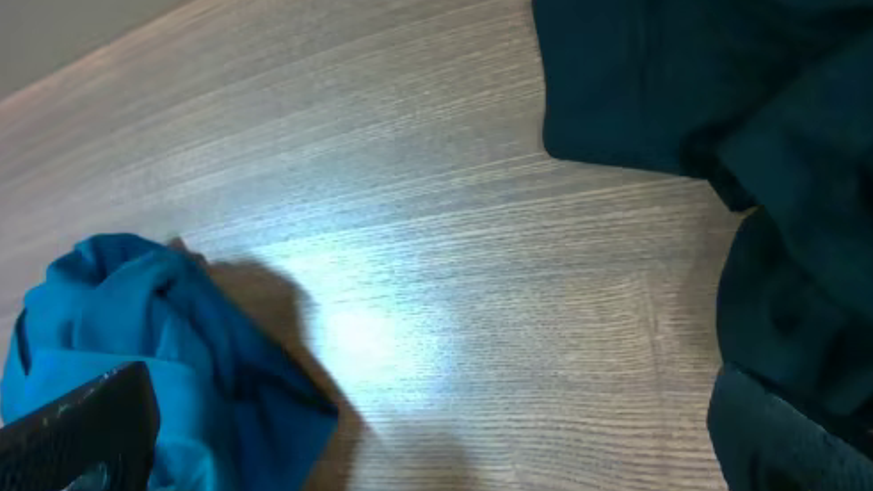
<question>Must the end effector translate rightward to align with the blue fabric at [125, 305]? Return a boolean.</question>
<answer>False</answer>
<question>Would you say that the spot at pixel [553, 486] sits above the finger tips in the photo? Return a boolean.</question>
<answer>False.</answer>
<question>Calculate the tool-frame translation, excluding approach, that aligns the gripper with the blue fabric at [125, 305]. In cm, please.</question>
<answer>Left by 19.4 cm; down by 13.9 cm.</answer>
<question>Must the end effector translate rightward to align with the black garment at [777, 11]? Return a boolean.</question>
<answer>True</answer>
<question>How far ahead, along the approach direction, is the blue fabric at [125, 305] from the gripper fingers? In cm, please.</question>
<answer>About 20.9 cm.</answer>
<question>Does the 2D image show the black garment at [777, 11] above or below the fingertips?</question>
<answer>Above.</answer>
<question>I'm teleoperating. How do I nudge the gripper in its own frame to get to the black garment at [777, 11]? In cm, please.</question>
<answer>Right by 13.2 cm; up by 3.8 cm; forward by 16.6 cm.</answer>
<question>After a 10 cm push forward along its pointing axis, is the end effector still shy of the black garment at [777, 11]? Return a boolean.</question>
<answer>True</answer>
